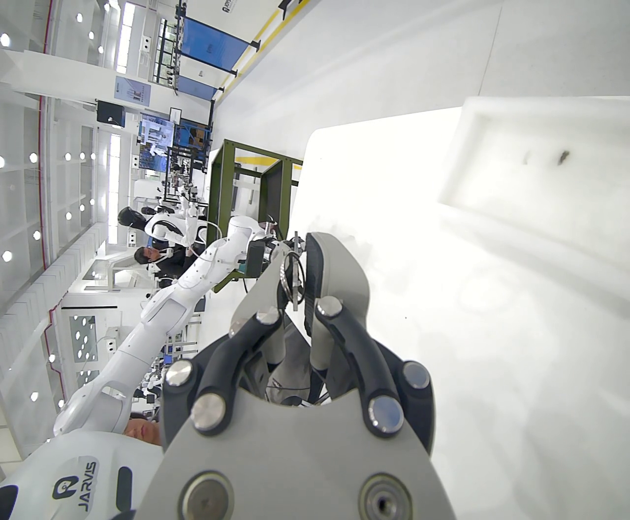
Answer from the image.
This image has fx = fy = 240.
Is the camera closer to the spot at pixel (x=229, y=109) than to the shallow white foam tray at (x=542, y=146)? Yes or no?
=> no
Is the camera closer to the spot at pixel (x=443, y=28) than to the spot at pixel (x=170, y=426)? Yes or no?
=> no
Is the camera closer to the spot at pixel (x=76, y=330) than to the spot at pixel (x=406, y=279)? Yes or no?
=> no
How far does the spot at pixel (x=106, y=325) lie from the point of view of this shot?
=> 510 centimetres from the camera.
